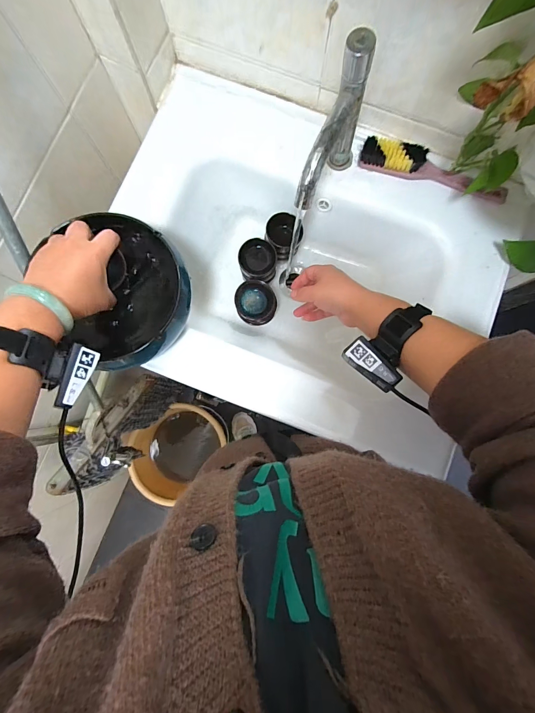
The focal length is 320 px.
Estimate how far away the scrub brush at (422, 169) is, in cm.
47.7
